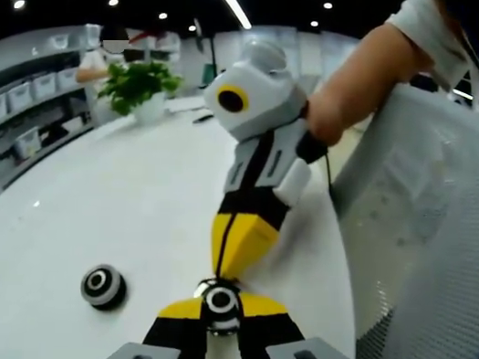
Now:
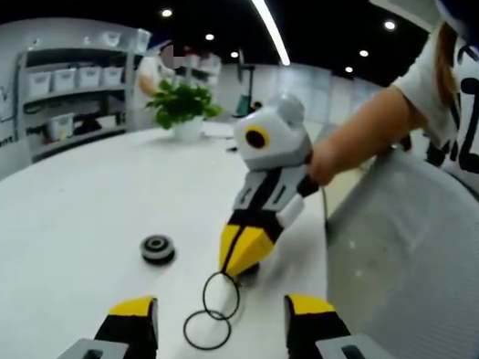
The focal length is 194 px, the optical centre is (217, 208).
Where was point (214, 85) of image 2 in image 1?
[177, 61]
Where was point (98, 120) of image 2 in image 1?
[63, 125]
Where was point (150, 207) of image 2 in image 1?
[102, 218]
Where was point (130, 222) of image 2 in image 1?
[79, 245]
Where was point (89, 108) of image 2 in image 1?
[53, 116]
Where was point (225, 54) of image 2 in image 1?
[183, 29]
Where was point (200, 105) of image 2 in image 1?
[156, 81]
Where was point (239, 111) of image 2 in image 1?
[206, 81]
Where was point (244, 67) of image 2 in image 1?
[202, 37]
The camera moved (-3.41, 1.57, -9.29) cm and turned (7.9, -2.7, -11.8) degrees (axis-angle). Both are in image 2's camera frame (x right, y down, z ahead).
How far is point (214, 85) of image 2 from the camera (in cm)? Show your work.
Same point in image 1: (177, 61)
Lens distortion: too large to triangulate
Estimated depth ~ 423.8 cm
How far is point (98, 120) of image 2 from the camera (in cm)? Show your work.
Same point in image 1: (63, 125)
Lens distortion: too large to triangulate
Estimated depth ~ 196.7 cm
